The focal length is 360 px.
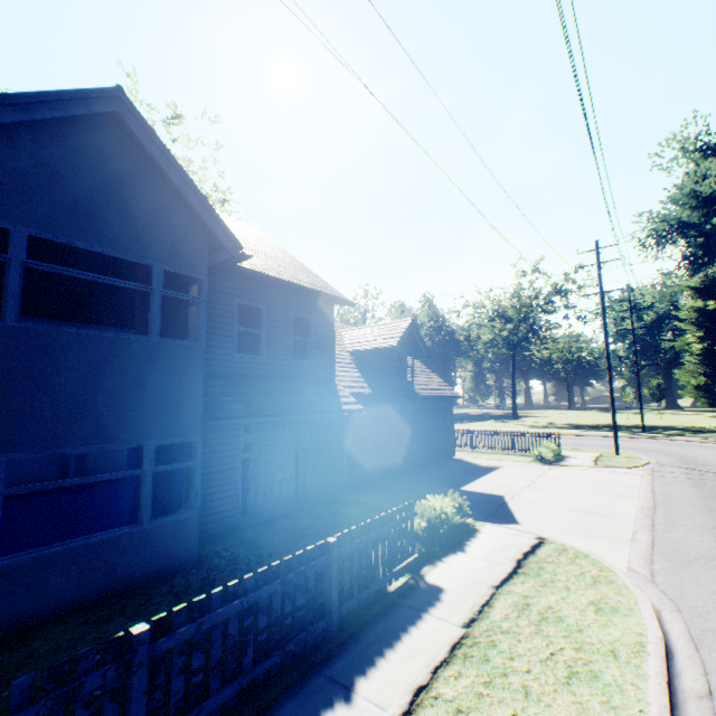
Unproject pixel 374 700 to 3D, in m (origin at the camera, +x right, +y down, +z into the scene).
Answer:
(0.17, 3.64, 3.80)

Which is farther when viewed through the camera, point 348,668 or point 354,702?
point 348,668

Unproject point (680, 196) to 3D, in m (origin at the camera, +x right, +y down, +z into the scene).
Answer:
(35.56, -17.81, 39.44)

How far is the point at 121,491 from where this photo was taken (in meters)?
13.4

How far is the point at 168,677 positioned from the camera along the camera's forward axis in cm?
430

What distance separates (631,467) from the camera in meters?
16.0

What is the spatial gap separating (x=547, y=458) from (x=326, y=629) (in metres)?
15.6

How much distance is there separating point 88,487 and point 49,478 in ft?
4.96

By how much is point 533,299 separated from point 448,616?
4449cm

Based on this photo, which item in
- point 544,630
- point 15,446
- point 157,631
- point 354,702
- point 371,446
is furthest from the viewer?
point 371,446

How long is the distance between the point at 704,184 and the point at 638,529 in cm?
4524

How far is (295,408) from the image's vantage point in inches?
383

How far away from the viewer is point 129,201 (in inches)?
271

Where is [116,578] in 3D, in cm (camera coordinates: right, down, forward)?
(-419, 384, 622)

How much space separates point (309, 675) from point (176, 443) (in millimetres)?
5072

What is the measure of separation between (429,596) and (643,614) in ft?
10.0

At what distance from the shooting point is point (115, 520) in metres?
10.1

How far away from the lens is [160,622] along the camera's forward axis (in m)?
3.34

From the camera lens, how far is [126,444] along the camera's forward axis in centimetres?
651

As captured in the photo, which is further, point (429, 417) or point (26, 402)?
point (429, 417)

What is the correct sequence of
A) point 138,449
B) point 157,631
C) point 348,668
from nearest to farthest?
point 157,631
point 348,668
point 138,449

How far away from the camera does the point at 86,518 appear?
33.9ft

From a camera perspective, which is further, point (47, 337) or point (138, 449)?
point (138, 449)
